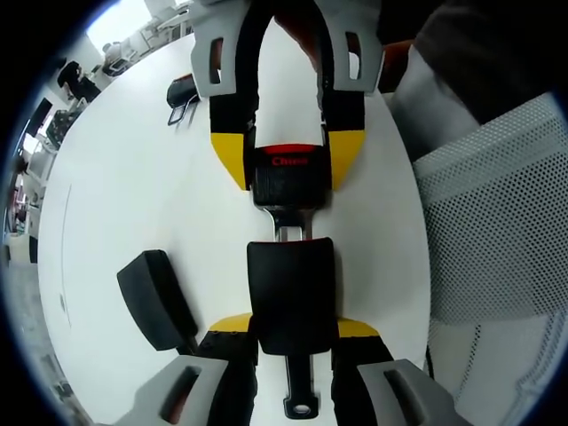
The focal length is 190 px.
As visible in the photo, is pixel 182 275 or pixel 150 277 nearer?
pixel 150 277

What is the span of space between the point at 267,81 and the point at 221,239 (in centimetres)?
17.9

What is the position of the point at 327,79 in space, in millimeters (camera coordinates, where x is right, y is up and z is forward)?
(17, 73, 71)

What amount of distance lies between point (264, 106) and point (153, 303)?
0.643ft

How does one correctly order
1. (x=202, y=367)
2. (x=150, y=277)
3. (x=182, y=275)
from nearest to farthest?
1. (x=202, y=367)
2. (x=150, y=277)
3. (x=182, y=275)

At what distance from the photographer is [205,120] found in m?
0.158

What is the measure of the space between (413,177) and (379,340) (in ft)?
0.453

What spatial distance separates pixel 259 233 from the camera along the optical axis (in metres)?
0.135

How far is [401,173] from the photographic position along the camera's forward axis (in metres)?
0.141

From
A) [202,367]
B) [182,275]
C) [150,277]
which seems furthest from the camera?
[182,275]

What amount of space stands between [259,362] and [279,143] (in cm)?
17.9

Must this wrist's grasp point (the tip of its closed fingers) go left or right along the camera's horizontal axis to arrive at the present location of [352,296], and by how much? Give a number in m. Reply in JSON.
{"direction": "right", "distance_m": 0.040}

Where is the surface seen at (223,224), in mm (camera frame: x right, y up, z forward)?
(-53, 2, 137)

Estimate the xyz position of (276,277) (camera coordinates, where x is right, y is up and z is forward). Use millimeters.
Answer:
(-9, -27, 98)

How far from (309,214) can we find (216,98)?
0.097 m

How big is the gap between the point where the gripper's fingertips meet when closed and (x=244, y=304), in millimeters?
40

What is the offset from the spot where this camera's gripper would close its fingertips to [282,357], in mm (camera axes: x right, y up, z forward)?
(-11, -40, 2)

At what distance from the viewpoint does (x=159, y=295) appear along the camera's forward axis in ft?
0.333

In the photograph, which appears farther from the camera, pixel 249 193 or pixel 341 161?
pixel 249 193

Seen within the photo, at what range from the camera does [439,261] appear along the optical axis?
14.1 centimetres

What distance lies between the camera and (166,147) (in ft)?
0.508

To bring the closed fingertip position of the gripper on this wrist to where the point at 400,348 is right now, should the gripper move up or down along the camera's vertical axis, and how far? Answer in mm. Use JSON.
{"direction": "down", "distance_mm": 44}

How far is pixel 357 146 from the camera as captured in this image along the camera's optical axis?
3.73 inches

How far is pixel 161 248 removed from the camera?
136mm

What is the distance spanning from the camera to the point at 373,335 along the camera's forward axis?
74mm

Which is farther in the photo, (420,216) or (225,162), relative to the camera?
(420,216)

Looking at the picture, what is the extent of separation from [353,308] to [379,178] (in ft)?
0.341
